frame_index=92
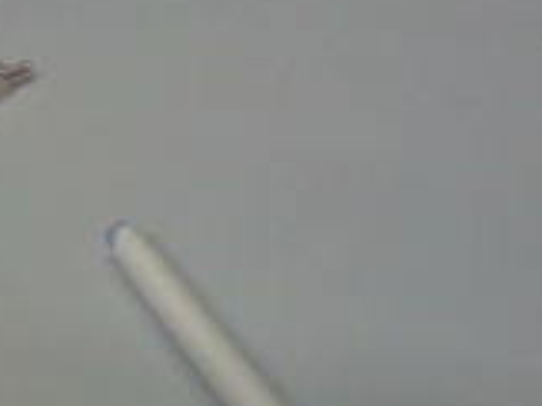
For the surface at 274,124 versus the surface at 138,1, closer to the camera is the surface at 274,124.
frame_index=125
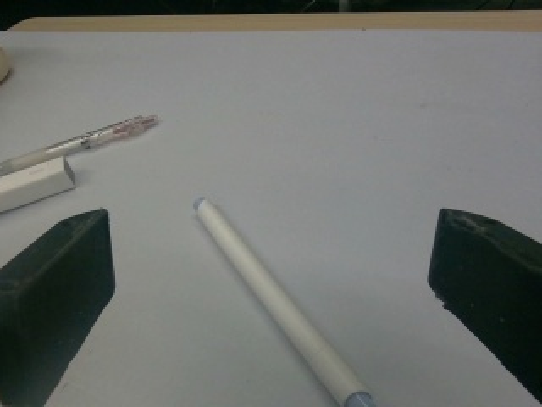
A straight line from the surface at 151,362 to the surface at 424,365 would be 12.6cm long.
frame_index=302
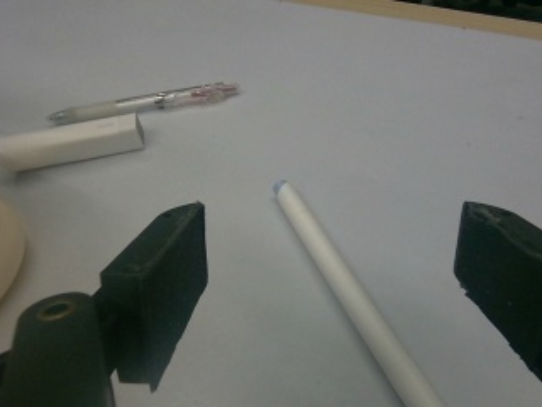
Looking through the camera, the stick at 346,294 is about 17.7cm away.
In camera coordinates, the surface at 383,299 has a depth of 17.8cm.
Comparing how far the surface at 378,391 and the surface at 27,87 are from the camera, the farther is the surface at 27,87.
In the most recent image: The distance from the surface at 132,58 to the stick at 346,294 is 30.5cm.
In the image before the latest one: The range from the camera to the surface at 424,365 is 16.6cm.
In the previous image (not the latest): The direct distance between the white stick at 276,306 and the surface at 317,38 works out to 29.5cm.
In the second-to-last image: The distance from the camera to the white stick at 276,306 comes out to 18.5cm.
